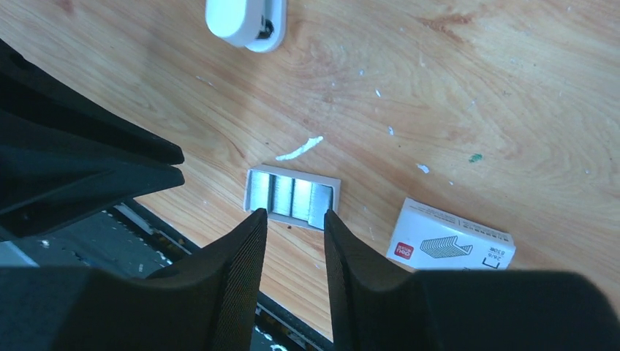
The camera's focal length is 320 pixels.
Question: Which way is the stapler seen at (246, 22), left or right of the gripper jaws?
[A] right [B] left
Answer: B

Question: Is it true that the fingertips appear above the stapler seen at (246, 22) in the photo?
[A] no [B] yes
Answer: A

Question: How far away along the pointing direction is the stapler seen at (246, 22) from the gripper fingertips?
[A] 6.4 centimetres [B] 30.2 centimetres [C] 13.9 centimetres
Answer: A

